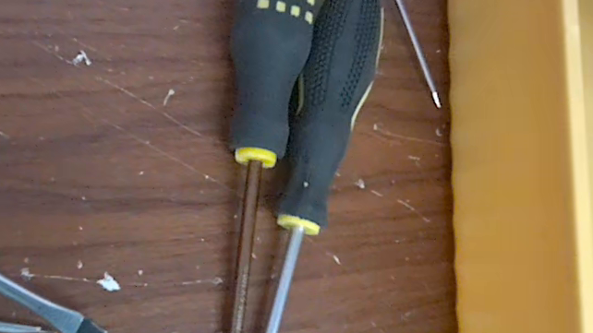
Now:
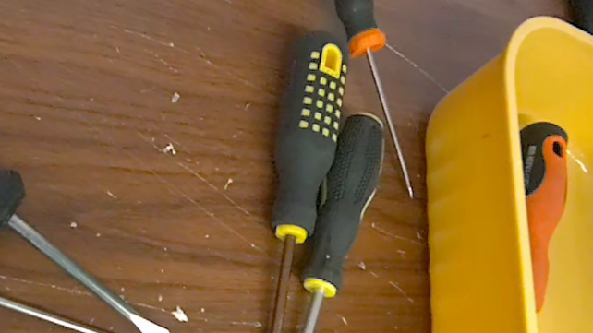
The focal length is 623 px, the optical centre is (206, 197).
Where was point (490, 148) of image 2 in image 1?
[533, 9]
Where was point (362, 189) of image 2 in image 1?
[352, 86]
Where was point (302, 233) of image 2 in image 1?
[270, 156]
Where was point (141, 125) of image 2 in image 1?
[40, 31]
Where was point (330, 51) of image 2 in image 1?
out of view
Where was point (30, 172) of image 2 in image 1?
out of view
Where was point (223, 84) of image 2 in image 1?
out of view
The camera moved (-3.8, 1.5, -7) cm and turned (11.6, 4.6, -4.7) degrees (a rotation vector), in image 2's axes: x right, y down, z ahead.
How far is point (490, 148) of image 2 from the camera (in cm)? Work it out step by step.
Same point in image 1: (533, 9)
Lens distortion: small, but non-square pixels can throw off triangulation
Depth ~ 28.3 cm
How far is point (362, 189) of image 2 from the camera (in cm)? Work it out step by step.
Same point in image 1: (352, 86)
Lens distortion: small, but non-square pixels can throw off triangulation
Depth ~ 28.2 cm
